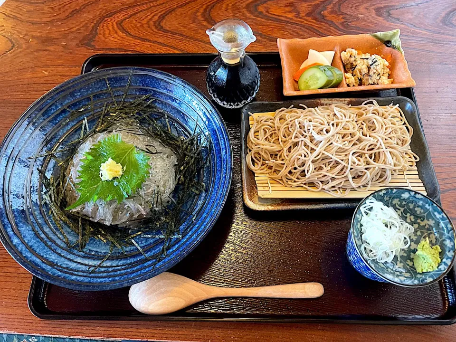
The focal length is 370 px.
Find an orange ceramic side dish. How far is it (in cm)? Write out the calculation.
Pixel: (338, 46)
Edges: (280, 58), (407, 65)
Size in pixels = √((407 − 280)² + (65 − 58)²) = 127 px
Actual size ≈ 16.0 cm
Distance from the camera = focal length × actual size ÷ size in pixels = 370 × 16.0 ÷ 127 = 46.6 cm
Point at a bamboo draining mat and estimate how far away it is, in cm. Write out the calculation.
Pixel: (301, 193)
Edges: (256, 178), (424, 188)
Size in pixels = √((424 − 256)² + (188 − 178)²) = 168 px
Actual size ≈ 18.1 cm
Distance from the camera = focal length × actual size ÷ size in pixels = 370 × 18.1 ÷ 168 = 39.9 cm
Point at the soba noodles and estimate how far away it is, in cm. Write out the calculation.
Pixel: (332, 147)
Edges: (249, 148), (409, 144)
Size in pixels = √((409 − 249)² + (148 − 144)²) = 160 px
Actual size ≈ 17.8 cm
Distance from the camera = focal length × actual size ÷ size in pixels = 370 × 17.8 ÷ 160 = 41.2 cm
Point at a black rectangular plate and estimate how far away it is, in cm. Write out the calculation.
Pixel: (333, 202)
Edges: (241, 166), (426, 143)
Size in pixels = √((426 − 241)² + (166 − 143)²) = 186 px
Actual size ≈ 20.1 cm
Distance from the camera = focal length × actual size ÷ size in pixels = 370 × 20.1 ÷ 186 = 40.0 cm
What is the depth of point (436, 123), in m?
0.445
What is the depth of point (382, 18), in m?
0.522
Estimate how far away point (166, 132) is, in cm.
40.5
